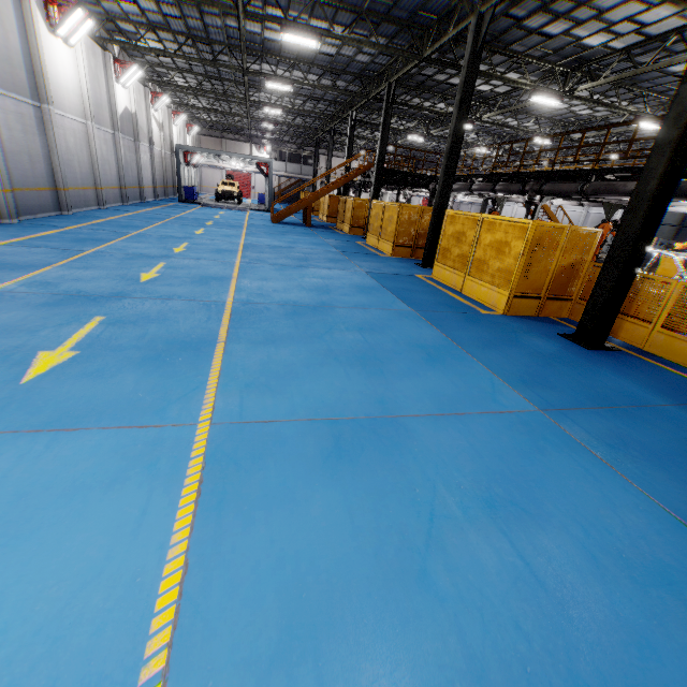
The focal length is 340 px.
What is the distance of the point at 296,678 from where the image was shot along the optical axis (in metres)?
1.71

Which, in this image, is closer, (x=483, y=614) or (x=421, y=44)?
(x=483, y=614)

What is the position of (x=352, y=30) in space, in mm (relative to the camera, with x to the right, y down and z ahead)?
(417, -14290, 15688)

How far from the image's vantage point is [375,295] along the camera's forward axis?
8789mm

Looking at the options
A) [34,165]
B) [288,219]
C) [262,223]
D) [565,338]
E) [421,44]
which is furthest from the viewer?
[288,219]

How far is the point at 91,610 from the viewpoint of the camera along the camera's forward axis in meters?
1.87

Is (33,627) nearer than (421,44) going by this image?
Yes

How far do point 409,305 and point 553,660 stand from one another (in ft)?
22.9

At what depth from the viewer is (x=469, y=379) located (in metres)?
5.03

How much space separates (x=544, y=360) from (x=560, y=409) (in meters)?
1.81

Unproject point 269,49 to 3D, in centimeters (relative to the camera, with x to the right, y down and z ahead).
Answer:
(-410, -1636, 1914)

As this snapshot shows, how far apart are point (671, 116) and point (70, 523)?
9538 millimetres

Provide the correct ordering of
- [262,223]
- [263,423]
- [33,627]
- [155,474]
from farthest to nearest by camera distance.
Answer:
[262,223] > [263,423] > [155,474] > [33,627]

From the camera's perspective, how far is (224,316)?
20.3 ft

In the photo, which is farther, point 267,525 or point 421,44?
point 421,44

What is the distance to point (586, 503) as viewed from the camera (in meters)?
3.04

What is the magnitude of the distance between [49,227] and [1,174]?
187cm

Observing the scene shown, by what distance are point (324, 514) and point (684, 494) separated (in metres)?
3.50

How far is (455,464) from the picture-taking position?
3.30 meters

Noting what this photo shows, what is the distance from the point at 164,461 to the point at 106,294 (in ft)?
16.4

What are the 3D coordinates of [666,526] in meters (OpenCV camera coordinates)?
(2.73, 1.55, 2.91)

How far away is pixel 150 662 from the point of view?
1.70m

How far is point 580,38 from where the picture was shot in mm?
13812
